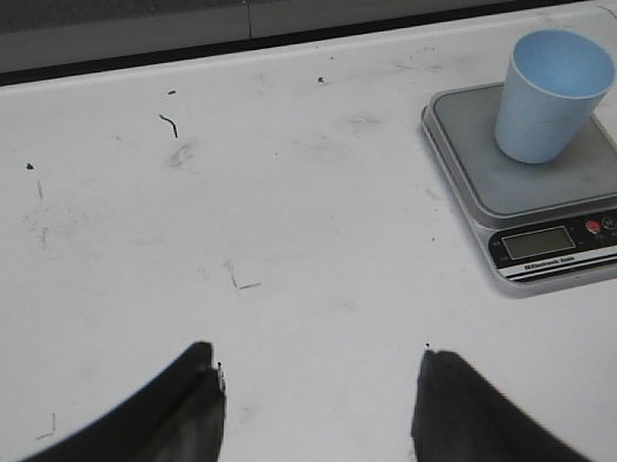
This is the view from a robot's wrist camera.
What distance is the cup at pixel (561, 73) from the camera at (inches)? It's roughly 17.8 in from the lens.
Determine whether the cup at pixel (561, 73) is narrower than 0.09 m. Yes
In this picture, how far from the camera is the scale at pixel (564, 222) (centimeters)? Roughly 46.4 cm.
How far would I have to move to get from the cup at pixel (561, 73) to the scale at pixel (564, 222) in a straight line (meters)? 0.117 m or so.
